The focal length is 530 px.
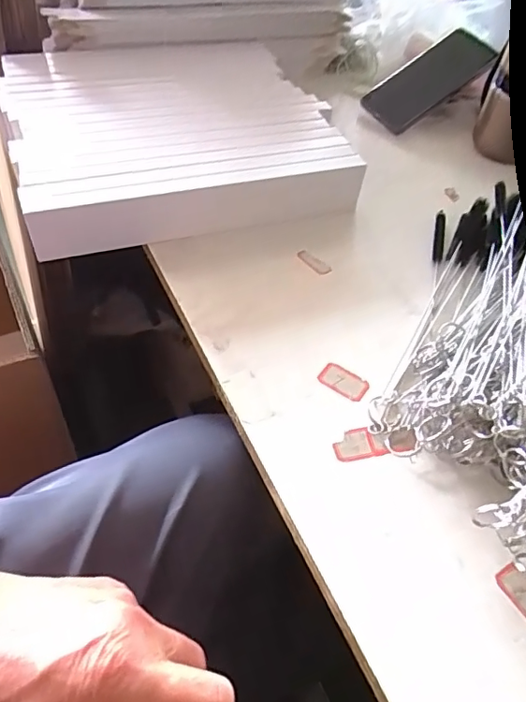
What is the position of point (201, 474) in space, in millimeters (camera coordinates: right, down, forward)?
(-41, 83, 355)

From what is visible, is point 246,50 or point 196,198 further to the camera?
point 246,50

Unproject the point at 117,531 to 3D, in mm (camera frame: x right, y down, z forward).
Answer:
(-91, 113, 330)

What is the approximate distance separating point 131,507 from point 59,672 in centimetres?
13.2

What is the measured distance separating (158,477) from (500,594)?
0.220 m

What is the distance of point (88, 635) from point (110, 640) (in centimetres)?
1.1

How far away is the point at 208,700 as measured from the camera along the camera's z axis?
0.716ft

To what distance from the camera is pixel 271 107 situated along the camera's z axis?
0.616 m

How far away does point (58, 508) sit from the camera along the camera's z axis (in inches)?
13.30

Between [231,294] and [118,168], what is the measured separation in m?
0.271

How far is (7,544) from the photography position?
32.6cm

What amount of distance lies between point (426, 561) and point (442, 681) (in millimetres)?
62

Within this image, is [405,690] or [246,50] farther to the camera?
[246,50]

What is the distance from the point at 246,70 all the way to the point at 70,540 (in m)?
0.543

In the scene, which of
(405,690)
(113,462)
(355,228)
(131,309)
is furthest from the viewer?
(131,309)

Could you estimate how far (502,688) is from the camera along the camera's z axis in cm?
27.6

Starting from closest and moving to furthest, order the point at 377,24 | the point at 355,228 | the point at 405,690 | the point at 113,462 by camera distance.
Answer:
the point at 405,690, the point at 113,462, the point at 355,228, the point at 377,24

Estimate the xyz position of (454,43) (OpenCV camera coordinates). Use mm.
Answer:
(229, -367, 628)

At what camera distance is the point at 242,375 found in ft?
1.291

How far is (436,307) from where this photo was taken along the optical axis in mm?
448

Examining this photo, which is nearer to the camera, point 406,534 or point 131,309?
point 406,534

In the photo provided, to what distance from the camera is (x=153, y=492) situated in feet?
1.131

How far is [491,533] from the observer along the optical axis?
0.333 metres
